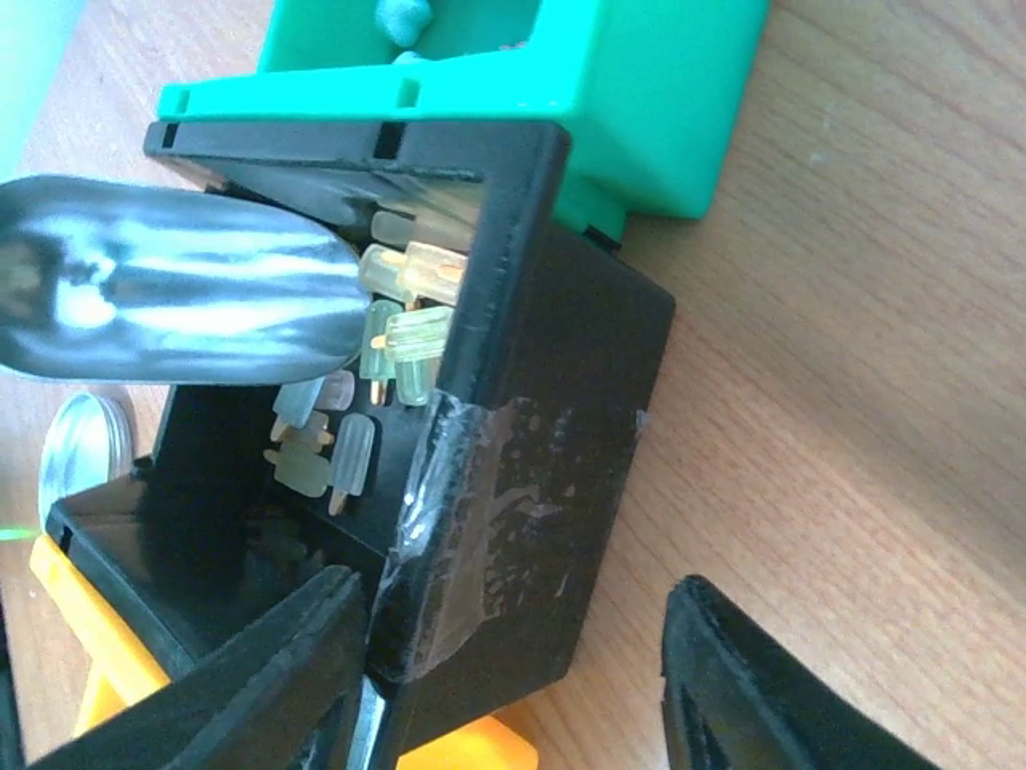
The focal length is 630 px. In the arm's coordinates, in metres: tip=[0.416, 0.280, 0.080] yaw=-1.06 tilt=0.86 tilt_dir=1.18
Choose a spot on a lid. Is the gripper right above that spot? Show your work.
Lid: pixel (87, 449)
Where the gripper would land: (685, 570)
Offset right in the picture ≈ -0.337 m
Offset up in the picture ≈ 0.041 m
Picture right, in the arm's axes = (cos(yaw), sin(yaw)) = (cos(-1.06), sin(-1.06)) = (0.489, -0.872)
Picture up, in the arm's axes = (-sin(yaw), cos(yaw)) = (0.872, 0.489)
Move = offset right × picture right + offset up × picture up = -0.337 × (0.489, -0.872) + 0.041 × (0.872, 0.489) = (-0.129, 0.314) m
New position = tip + move = (0.416, 0.280) + (-0.129, 0.314) = (0.287, 0.594) m
Distance to move = √((-0.129)² + 0.314²) = 0.339 m
Lined up (within 0.02 m)? 0.339 ≥ 0.02, so no
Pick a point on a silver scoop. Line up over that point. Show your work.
Silver scoop: pixel (133, 284)
Where the gripper would land: (685, 570)
Offset right in the picture ≈ -0.128 m
Offset up in the picture ≈ 0.075 m
Picture right, in the arm's axes = (cos(yaw), sin(yaw)) = (cos(-1.06), sin(-1.06)) = (0.489, -0.872)
Picture up, in the arm's axes = (-sin(yaw), cos(yaw)) = (0.872, 0.489)
Move = offset right × picture right + offset up × picture up = -0.128 × (0.489, -0.872) + 0.075 × (0.872, 0.489) = (0.003, 0.148) m
New position = tip + move = (0.416, 0.280) + (0.003, 0.148) = (0.419, 0.428) m
Distance to move = √(0.003² + 0.148²) = 0.148 m
Lined up to begin with (within 0.02 m)? 0.148 ≥ 0.02, so no
